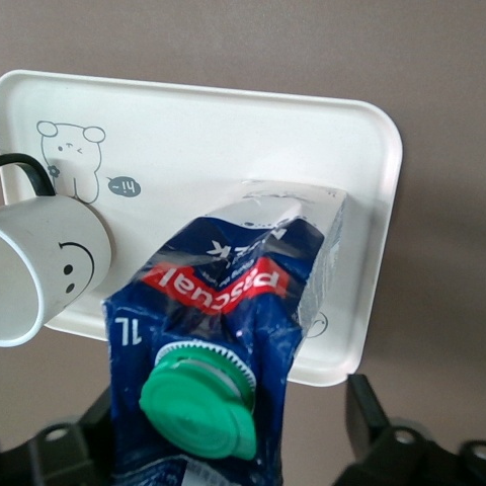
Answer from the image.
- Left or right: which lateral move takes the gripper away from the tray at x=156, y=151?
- right
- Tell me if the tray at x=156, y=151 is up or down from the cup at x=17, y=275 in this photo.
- up
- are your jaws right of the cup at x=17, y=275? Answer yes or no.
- yes
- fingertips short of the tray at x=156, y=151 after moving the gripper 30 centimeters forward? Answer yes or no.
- no
